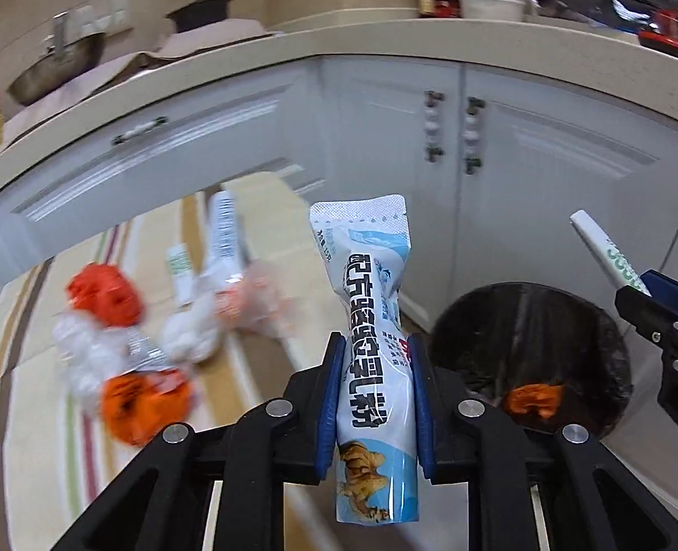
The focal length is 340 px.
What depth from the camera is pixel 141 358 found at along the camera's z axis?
7.10 inches

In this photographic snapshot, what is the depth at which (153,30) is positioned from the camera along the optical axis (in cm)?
79.3

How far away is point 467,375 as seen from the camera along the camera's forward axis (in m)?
0.47

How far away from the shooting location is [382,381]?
0.309ft

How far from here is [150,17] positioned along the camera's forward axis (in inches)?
29.85

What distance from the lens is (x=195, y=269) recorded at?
0.947 feet

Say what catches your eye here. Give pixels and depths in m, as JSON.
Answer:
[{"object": "pale-blue packet", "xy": [373, 345], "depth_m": 0.102}]

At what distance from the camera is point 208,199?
1.313 feet

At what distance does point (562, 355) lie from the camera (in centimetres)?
41.3

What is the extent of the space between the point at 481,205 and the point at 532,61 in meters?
0.25

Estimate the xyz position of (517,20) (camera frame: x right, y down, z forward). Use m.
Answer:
(0.437, -0.652, 0.601)

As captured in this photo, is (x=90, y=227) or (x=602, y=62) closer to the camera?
(x=602, y=62)

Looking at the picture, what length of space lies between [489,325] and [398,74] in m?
0.43

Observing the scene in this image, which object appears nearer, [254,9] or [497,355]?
[497,355]

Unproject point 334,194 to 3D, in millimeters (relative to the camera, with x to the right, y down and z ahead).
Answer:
(-13, -215, 895)

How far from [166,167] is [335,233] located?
0.62 metres

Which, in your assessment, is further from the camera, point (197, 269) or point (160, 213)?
point (160, 213)

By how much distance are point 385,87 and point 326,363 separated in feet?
1.90
